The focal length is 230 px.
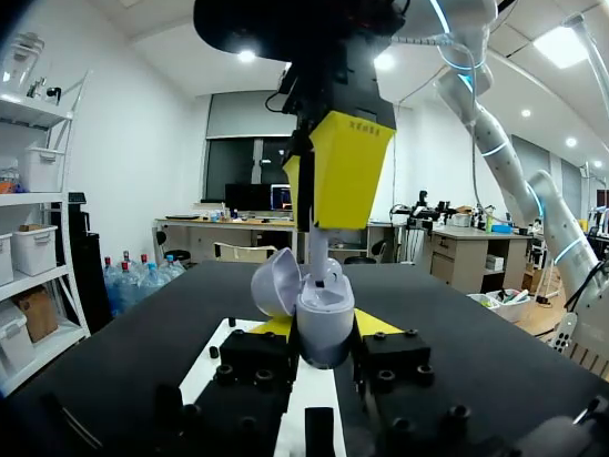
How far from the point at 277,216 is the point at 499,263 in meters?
2.358

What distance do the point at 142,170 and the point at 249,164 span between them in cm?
140.5

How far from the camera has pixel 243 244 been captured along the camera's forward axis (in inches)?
106.41

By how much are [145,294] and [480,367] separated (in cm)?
179.1

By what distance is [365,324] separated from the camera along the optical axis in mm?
96

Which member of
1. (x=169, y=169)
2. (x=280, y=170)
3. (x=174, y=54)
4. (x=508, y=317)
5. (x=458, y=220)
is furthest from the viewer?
(x=280, y=170)

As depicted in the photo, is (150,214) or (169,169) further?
(169,169)

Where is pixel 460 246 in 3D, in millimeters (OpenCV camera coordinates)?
(1198, 149, 1506)

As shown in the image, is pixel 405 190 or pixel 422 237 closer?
pixel 422 237

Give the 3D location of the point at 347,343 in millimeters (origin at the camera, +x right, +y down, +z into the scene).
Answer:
(19, 52, 96)

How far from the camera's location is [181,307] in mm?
363

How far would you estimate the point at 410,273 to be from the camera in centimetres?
60.5

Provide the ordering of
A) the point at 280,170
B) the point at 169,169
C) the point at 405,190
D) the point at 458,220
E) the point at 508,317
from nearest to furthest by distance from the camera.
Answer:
the point at 508,317 → the point at 458,220 → the point at 169,169 → the point at 405,190 → the point at 280,170

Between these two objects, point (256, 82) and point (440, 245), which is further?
point (256, 82)

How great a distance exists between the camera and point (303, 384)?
0.201m

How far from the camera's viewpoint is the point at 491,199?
2.521m

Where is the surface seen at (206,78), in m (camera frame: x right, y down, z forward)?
(-1.242, -1.819, 2.254)

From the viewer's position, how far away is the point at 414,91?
7.634ft

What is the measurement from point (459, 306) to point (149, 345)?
0.528m

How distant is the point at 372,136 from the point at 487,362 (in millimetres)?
316

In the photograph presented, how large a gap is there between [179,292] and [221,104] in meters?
3.169

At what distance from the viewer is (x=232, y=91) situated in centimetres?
269.4

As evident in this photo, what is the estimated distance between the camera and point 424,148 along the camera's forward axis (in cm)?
256.0
